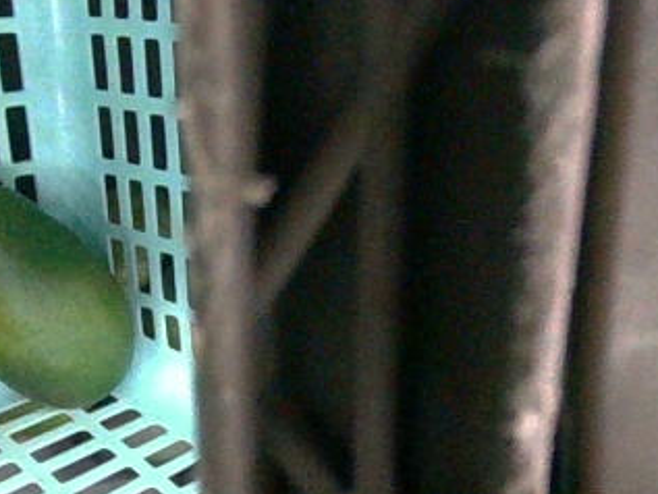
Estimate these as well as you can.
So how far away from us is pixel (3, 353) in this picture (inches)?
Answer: about 11.5 inches
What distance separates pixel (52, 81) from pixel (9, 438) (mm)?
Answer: about 135 millimeters
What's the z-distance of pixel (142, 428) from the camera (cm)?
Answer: about 31.9 centimeters
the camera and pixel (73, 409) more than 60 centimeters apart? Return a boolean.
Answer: false
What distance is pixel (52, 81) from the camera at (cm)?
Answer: about 32.2 centimeters
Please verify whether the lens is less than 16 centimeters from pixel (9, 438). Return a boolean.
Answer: false
